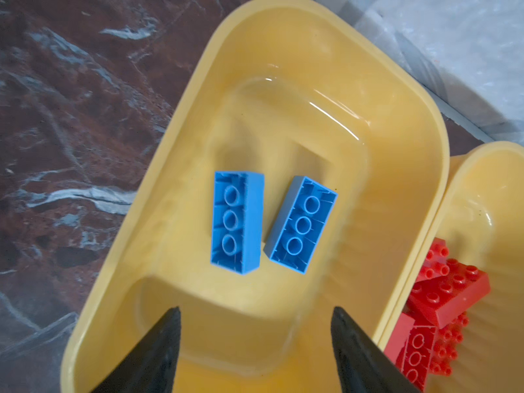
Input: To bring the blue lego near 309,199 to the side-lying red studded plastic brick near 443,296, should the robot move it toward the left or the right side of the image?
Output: right
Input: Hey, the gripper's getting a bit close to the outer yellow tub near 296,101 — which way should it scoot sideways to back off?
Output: left
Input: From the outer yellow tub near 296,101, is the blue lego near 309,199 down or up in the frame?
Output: down
